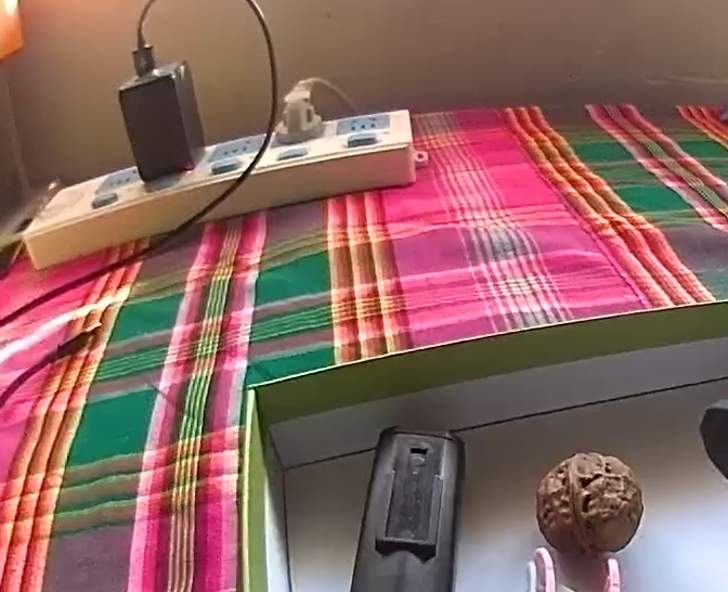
* **camera range gap point (453, 273) over point (608, 540) (inches):** 5.9
* **camera range gap point (441, 51) over point (675, 437) (inches):** 13.9
